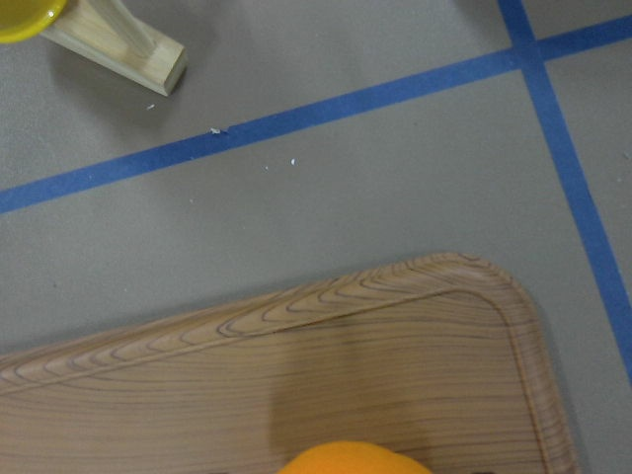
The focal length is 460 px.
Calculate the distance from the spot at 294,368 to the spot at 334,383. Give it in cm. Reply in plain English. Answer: Roughly 1.5 cm.
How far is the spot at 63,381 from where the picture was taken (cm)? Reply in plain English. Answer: The depth is 17.0 cm.
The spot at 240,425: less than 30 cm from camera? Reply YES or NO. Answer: YES
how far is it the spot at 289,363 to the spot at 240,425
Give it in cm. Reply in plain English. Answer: Around 2.8 cm.
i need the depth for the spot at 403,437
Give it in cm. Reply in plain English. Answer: I'd say 16.6 cm.
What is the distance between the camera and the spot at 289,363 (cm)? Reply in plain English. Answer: It's roughly 17.0 cm from the lens.
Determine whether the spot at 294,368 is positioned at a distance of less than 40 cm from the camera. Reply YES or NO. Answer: YES
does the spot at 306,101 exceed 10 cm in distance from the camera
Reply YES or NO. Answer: YES
